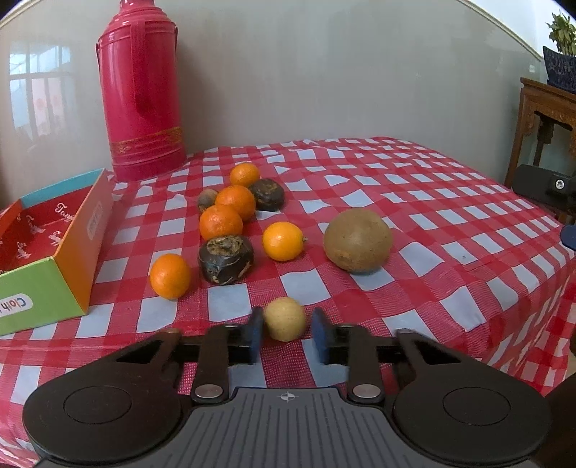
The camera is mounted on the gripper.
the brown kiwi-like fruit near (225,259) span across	4.2 centimetres
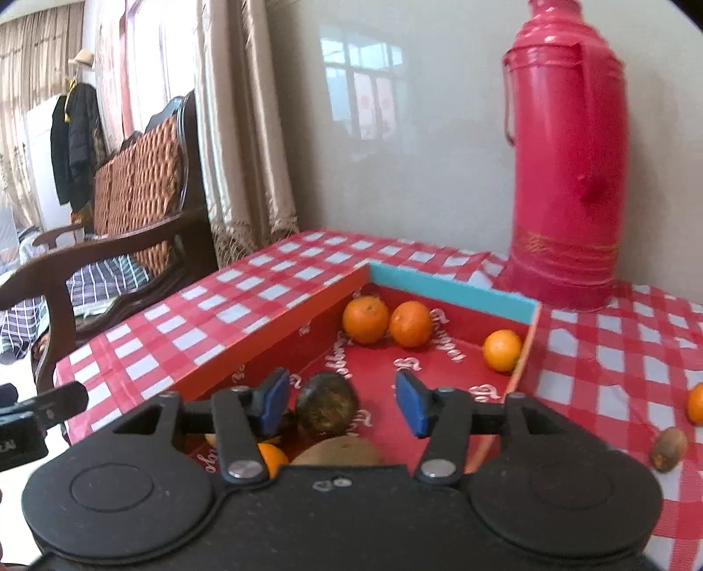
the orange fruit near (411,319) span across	3.7 centimetres
